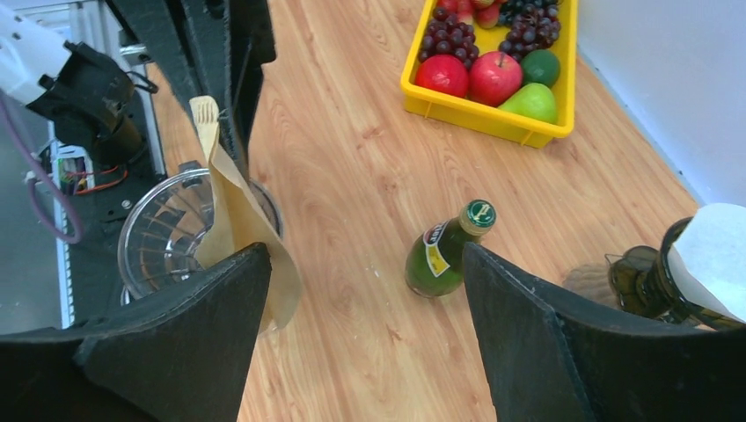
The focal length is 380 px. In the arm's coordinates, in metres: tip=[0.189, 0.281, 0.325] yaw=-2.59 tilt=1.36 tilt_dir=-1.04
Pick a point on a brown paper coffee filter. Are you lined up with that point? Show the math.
Brown paper coffee filter: at (242, 226)
Where the gripper would land, going straight down: (331, 350)
Gap right in the picture ≈ -0.044 m
Gap up in the picture ≈ 0.007 m
Picture right, in the arm's axes = (cos(yaw), sin(yaw)) = (cos(-2.59), sin(-2.59)) = (-0.852, -0.524)
Picture up, in the arm's axes = (-sin(yaw), cos(yaw)) = (0.524, -0.852)
Move = gap right * picture right + gap up * picture up = -0.044 * (-0.852, -0.524) + 0.007 * (0.524, -0.852) = (0.041, 0.017) m
Goal = tip + move = (0.189, 0.281) + (0.041, 0.017) = (0.230, 0.298) m
Distance to move = sqrt(0.041^2 + 0.017^2) = 0.044 m
Lined up (within 0.02 m)? 0.044 >= 0.02, so no
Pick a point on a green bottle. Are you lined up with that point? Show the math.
Green bottle: at (434, 259)
Where the gripper would land, going straight down: (331, 350)
Gap right in the picture ≈ 0.091 m
Gap up in the picture ≈ 0.072 m
Picture right, in the arm's axes = (cos(yaw), sin(yaw)) = (cos(-2.59), sin(-2.59)) = (-0.852, -0.524)
Picture up, in the arm's axes = (-sin(yaw), cos(yaw)) = (0.524, -0.852)
Move = gap right * picture right + gap up * picture up = 0.091 * (-0.852, -0.524) + 0.072 * (0.524, -0.852) = (-0.040, -0.109) m
Goal = tip + move = (0.189, 0.281) + (-0.040, -0.109) = (0.149, 0.172) m
Distance to move = sqrt((-0.040)^2 + (-0.109)^2) = 0.116 m
Lined up (within 0.02 m)? 0.116 >= 0.02, so no
